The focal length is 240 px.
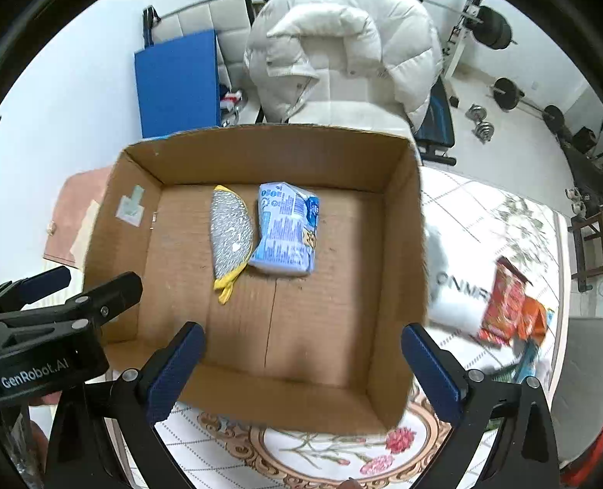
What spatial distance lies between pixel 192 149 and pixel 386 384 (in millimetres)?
314

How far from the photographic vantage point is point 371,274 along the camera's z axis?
0.261m

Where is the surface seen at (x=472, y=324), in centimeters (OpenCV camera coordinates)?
(20.3, 9.2, 21.4)

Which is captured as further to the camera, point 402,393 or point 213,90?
point 213,90

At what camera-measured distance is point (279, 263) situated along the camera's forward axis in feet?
0.781

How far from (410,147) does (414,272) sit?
0.109 meters

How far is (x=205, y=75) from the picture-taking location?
0.570 meters

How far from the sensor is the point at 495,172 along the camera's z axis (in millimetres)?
1036

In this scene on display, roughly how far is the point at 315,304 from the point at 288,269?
0.182 feet

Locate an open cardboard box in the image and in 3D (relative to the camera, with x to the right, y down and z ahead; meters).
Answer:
(265, 403), at (-0.034, 0.144, 0.179)

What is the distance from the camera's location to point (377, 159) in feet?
0.712

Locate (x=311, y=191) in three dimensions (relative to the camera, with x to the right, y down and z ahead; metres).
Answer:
(0.012, -0.066, 0.289)

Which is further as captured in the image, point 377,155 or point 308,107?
point 308,107

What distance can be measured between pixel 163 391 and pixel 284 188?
22.6 cm

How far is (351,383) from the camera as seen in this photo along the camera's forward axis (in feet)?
0.769

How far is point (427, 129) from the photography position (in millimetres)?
1014

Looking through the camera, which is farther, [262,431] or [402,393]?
[262,431]

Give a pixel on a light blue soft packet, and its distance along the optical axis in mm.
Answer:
(286, 229), 242 mm

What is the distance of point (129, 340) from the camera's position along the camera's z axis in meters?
0.251
